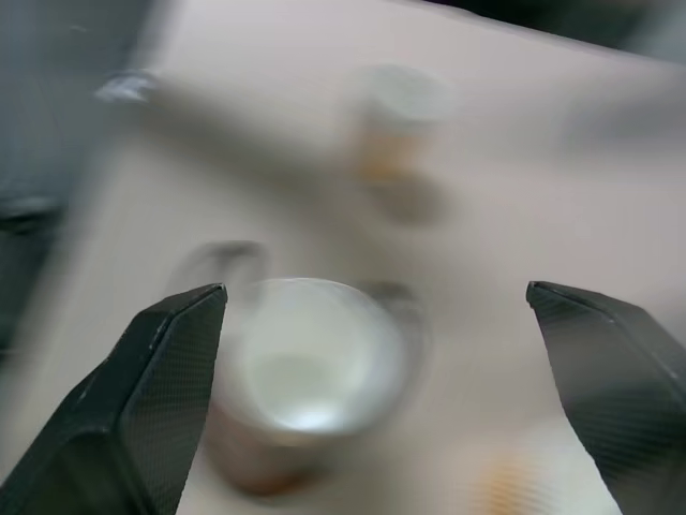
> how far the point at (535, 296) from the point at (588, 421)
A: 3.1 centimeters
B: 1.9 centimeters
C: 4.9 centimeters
A
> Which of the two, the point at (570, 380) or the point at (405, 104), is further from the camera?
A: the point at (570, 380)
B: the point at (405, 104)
B
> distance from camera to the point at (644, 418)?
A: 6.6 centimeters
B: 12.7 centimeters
A
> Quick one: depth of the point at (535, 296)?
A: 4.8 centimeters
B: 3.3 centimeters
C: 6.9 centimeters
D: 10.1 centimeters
D
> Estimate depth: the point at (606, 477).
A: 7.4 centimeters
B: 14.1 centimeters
A
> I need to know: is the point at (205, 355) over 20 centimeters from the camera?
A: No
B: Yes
A
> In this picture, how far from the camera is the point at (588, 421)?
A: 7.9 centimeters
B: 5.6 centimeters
A
